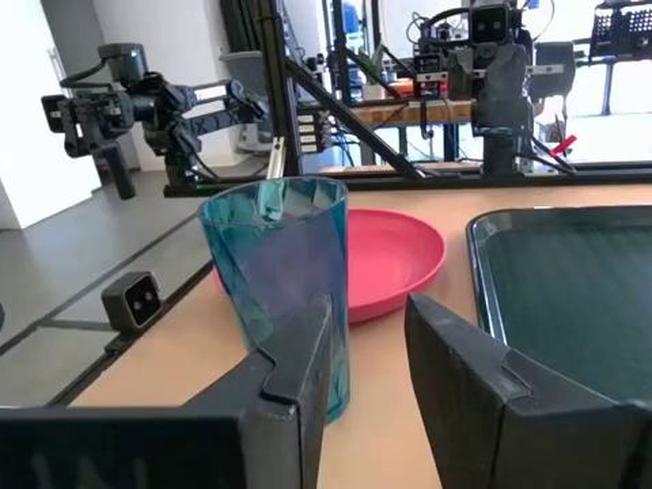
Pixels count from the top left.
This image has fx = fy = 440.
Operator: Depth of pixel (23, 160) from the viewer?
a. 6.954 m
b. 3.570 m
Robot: b
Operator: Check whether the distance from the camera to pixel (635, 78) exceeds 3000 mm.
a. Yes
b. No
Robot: a
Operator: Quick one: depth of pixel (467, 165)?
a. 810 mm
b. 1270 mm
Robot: a
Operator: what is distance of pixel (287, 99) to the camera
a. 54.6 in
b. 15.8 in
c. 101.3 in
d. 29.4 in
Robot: d
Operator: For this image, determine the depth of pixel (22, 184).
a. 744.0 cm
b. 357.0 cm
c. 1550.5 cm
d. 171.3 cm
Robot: b
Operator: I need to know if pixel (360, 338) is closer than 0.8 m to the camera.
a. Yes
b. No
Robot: a
